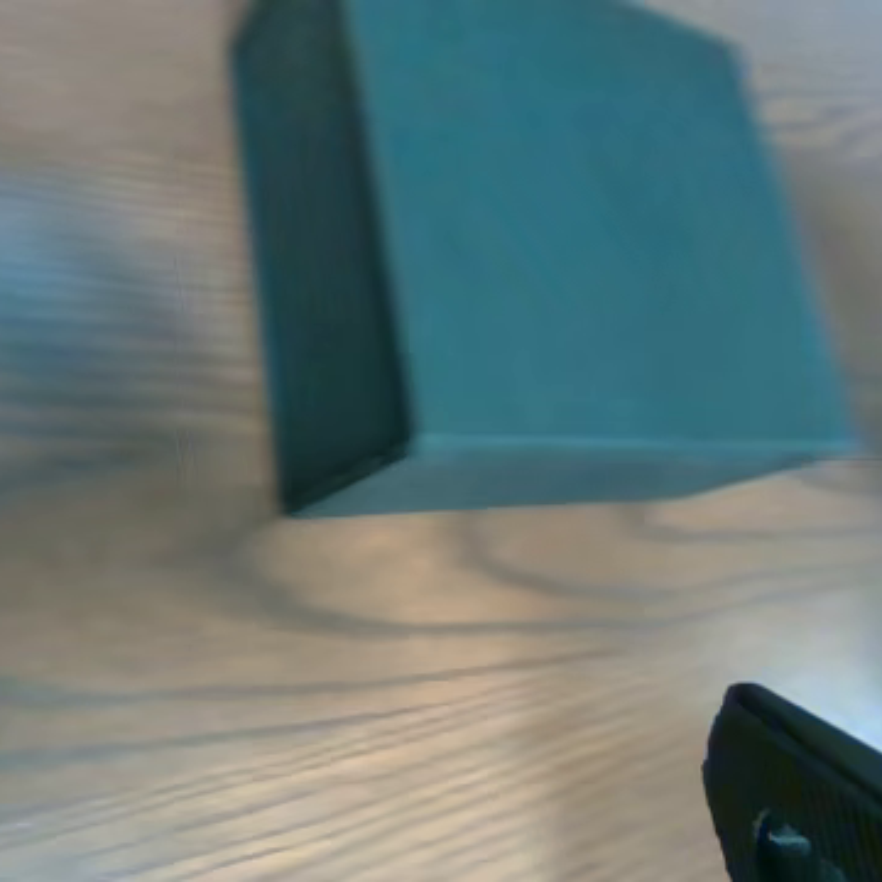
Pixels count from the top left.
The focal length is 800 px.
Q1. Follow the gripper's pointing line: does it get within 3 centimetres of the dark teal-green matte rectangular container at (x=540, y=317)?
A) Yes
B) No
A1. B

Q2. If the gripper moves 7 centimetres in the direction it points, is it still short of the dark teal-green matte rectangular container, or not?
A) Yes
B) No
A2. A

